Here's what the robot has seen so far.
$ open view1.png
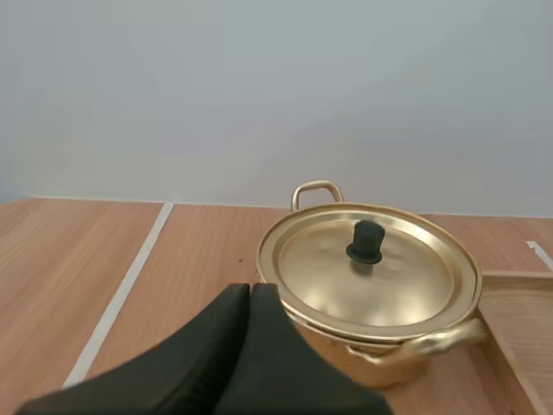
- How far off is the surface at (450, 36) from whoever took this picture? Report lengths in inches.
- 15.7 inches
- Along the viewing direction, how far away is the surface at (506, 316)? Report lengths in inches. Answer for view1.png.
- 12.2 inches
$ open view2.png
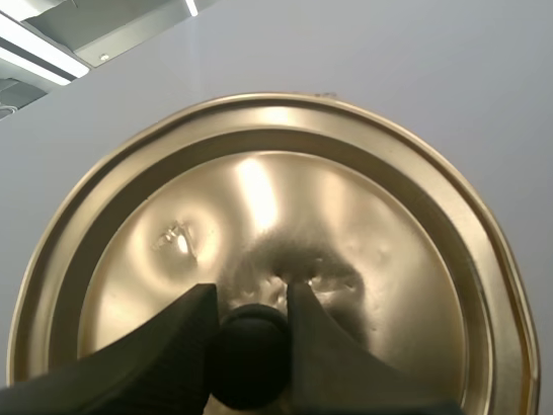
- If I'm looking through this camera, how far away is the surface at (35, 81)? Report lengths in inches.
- 126.6 inches
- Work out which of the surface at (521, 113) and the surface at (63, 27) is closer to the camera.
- The surface at (521, 113)
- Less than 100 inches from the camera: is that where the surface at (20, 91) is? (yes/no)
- No
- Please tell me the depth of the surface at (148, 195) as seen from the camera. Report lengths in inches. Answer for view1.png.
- 20.0 inches
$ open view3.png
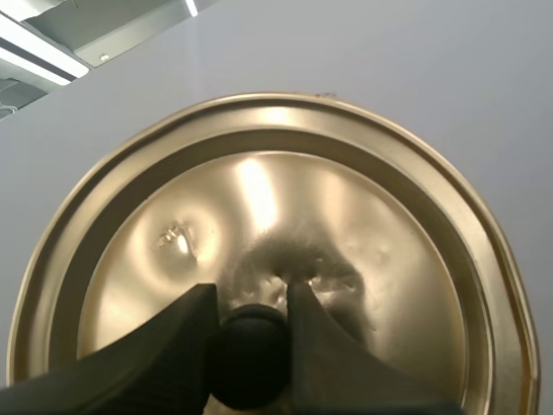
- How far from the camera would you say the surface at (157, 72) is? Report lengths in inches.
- 14.5 inches
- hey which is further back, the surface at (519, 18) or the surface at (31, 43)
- The surface at (31, 43)
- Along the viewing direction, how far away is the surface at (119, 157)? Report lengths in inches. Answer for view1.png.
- 19.3 inches
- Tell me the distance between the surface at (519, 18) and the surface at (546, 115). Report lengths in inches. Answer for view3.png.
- 3.9 inches
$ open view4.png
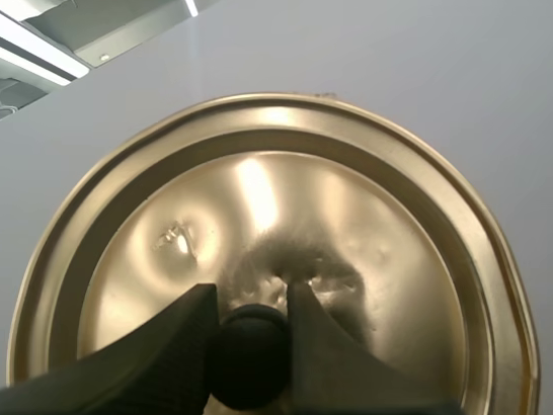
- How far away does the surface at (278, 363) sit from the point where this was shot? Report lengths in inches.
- 4.3 inches
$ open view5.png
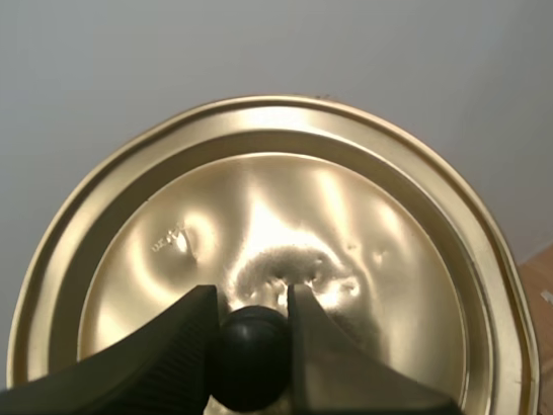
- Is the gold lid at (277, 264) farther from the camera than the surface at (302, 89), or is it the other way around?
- The surface at (302, 89)
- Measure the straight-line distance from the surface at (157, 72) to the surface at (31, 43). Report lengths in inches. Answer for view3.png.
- 106.6 inches
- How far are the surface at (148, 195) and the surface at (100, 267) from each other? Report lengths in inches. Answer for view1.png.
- 6.6 inches
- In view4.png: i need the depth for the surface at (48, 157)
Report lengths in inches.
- 14.7 inches
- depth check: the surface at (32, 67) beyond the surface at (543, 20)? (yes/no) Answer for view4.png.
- Yes
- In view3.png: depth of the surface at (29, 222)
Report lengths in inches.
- 14.8 inches
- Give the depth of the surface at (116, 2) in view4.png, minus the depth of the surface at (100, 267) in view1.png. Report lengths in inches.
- 100.6 inches
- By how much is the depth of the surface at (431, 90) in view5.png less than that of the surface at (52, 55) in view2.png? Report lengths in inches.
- 91.9 inches
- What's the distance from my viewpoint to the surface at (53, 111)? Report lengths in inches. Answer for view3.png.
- 14.6 inches
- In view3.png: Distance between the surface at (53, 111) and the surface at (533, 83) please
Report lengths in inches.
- 18.3 inches
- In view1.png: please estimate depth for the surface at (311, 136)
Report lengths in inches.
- 18.3 inches
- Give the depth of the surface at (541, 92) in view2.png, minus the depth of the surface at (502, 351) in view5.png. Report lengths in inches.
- 10.4 inches
